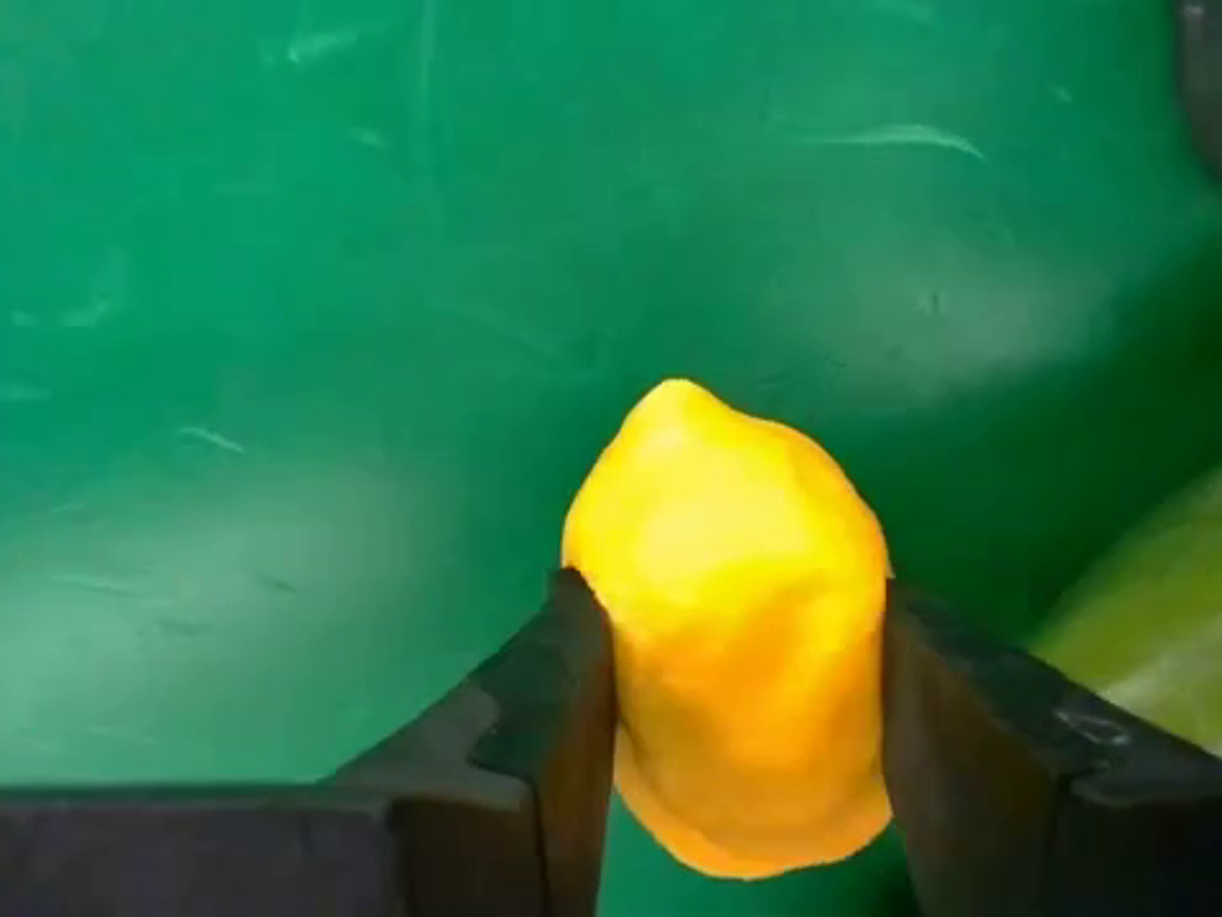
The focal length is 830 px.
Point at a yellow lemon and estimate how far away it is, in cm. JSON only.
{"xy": [726, 551], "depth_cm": 9.5}
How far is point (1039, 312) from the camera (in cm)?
13.8
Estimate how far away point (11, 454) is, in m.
0.15
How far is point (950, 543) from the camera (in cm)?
14.5
